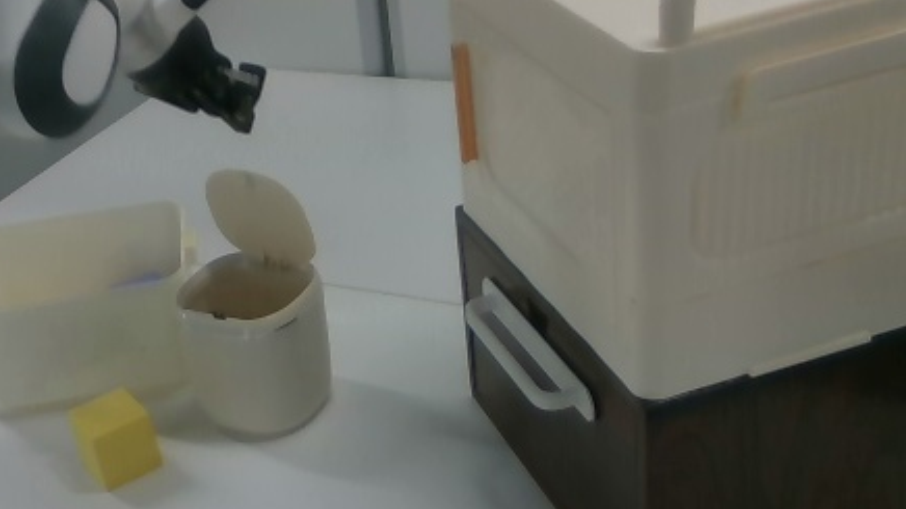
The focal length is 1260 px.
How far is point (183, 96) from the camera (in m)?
1.069
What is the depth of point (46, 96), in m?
0.837
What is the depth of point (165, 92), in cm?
101.3
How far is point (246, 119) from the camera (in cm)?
111.9
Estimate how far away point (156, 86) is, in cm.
100.3
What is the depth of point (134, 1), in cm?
91.0
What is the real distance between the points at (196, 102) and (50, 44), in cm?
25.8
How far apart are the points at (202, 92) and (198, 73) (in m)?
0.035
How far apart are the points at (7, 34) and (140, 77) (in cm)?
17.8
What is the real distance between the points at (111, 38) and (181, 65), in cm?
12.6
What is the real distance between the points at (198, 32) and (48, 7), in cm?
18.3
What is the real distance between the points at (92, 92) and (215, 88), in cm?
20.2
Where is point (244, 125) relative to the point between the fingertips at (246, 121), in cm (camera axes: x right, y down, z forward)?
-0.1, 0.6, -1.4
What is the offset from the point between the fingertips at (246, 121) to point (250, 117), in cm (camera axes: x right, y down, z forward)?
0.5, 0.0, -2.0
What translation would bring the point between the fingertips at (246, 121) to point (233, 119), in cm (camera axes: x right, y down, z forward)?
-0.9, 0.4, -2.9
